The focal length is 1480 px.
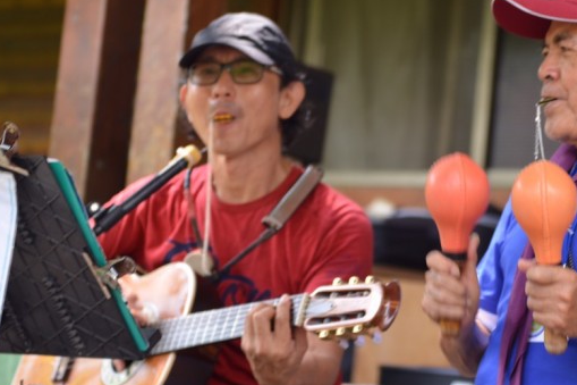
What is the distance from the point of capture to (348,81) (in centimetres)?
732

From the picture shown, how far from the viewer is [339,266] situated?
10.9 feet

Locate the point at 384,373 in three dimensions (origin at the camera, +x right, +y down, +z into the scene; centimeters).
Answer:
(33, 62, 513)

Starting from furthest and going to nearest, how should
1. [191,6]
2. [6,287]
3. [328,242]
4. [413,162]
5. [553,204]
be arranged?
[413,162] → [191,6] → [328,242] → [6,287] → [553,204]

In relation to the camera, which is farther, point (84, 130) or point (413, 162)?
point (413, 162)

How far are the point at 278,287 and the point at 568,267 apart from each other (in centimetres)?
118

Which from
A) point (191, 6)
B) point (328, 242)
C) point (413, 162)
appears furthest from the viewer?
point (413, 162)

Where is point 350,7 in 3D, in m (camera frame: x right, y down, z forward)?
(0.31, -0.92, 7.36)

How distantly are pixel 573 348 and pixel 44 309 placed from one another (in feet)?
3.26

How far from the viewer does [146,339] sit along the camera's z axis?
316cm

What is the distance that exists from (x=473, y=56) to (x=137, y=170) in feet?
9.37

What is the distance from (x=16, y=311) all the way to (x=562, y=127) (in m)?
1.08

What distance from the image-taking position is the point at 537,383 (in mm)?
2412

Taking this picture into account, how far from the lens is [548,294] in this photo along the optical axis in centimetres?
212

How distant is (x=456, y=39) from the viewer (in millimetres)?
6965

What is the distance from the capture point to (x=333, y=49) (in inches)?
291

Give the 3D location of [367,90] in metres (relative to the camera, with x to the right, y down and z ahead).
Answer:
(0.39, -0.50, 7.26)

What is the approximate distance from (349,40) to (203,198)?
151 inches

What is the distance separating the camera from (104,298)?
273 centimetres

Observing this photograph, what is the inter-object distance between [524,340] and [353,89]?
492 cm

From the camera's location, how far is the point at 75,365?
3.46m

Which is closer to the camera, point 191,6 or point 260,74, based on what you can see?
point 260,74

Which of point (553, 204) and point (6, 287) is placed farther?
point (6, 287)
